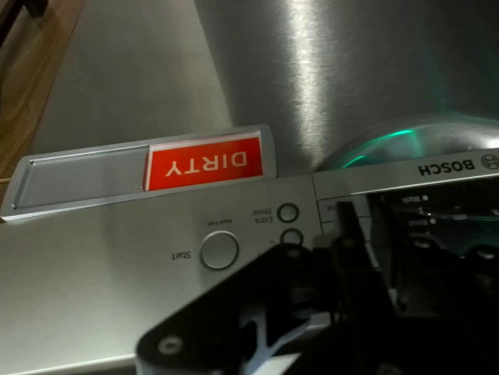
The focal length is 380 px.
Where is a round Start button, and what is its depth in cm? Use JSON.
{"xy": [220, 250], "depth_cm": 21.4}
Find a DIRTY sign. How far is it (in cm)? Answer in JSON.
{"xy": [205, 162], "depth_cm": 25.8}
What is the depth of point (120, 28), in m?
0.369
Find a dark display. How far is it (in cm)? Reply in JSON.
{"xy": [468, 209], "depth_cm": 22.1}
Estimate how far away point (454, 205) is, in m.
0.222
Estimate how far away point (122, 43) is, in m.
0.354
